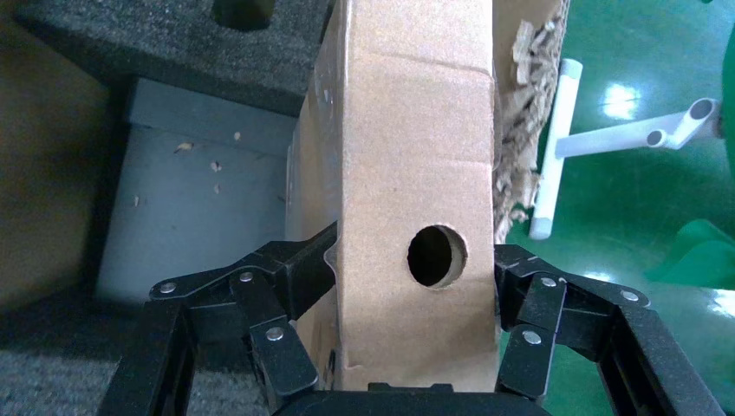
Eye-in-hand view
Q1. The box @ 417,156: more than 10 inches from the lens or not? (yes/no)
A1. No

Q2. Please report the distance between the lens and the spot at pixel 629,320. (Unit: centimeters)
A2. 9.4 centimeters

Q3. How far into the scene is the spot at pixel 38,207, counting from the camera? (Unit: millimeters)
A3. 295 millimeters

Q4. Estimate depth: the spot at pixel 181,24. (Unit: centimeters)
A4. 27.7 centimeters

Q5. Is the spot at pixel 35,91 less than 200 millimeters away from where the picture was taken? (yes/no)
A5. No

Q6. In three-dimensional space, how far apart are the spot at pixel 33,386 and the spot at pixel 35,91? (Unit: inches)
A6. 8.2 inches

